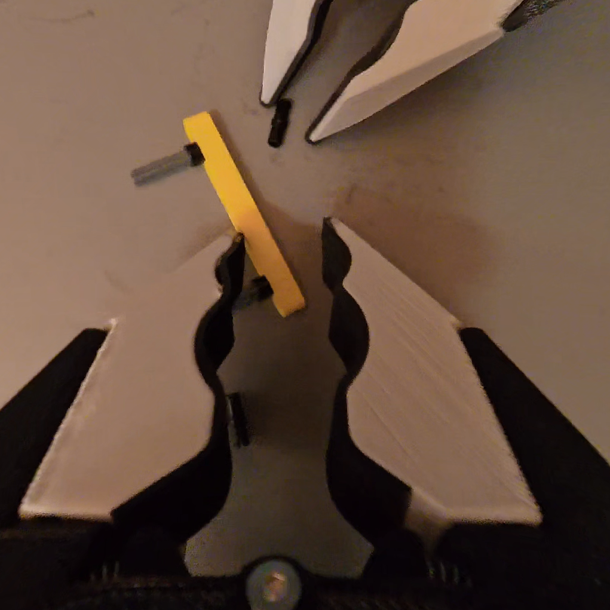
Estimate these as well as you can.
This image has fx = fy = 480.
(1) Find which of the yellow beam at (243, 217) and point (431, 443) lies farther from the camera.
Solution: the yellow beam at (243, 217)
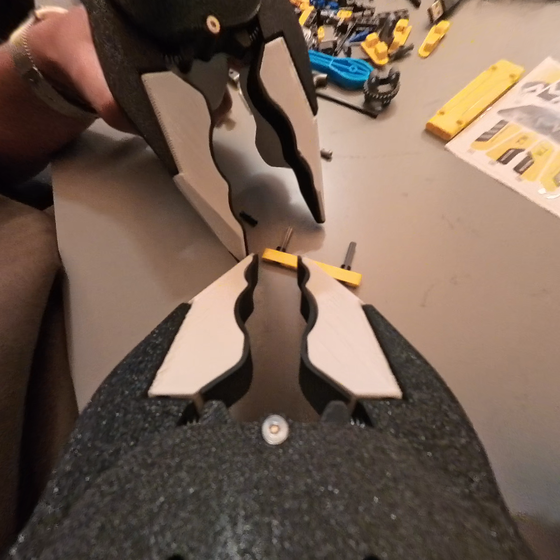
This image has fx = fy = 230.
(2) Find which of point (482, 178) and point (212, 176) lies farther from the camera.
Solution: point (482, 178)
